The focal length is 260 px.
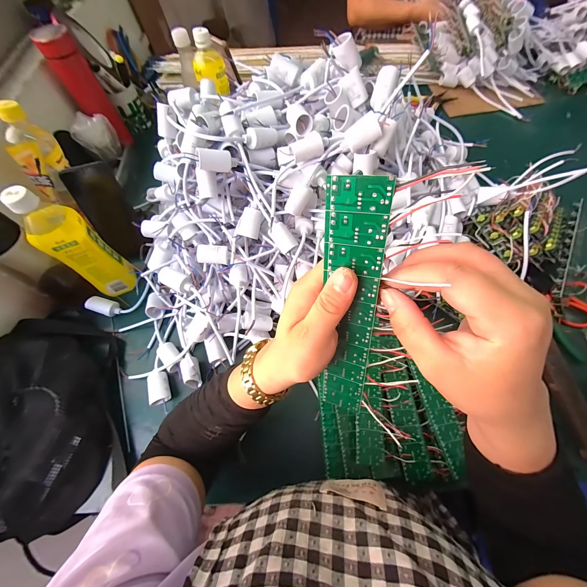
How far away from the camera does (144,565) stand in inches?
7.19

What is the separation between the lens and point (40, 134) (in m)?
0.412

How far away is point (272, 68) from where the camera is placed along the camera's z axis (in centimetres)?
40.8

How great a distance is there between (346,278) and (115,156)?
69.8 centimetres

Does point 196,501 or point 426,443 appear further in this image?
point 426,443

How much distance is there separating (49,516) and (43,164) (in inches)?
20.68

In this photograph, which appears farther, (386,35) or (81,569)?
(386,35)

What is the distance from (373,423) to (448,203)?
36.9 centimetres

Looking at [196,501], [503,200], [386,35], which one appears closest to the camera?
[196,501]

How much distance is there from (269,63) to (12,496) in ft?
2.307

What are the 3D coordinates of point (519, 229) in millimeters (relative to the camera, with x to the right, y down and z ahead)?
(363, -103, 411)

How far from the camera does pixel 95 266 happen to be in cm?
41.7

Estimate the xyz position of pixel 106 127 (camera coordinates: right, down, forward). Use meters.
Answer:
(-0.419, -0.374, 0.575)

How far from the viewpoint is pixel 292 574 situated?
0.177m

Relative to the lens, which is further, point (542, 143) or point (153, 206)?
point (542, 143)

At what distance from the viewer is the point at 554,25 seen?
30.87 inches

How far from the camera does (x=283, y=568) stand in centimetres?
18.0

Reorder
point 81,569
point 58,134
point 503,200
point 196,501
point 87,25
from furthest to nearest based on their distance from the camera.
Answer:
point 87,25
point 58,134
point 503,200
point 196,501
point 81,569

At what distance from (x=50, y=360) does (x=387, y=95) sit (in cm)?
62.1

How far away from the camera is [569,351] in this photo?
0.420 metres

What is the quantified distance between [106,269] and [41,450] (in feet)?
0.879

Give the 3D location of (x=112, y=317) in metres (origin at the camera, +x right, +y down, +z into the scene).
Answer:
(-0.334, 0.043, 0.472)

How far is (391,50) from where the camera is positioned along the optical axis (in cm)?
75.1
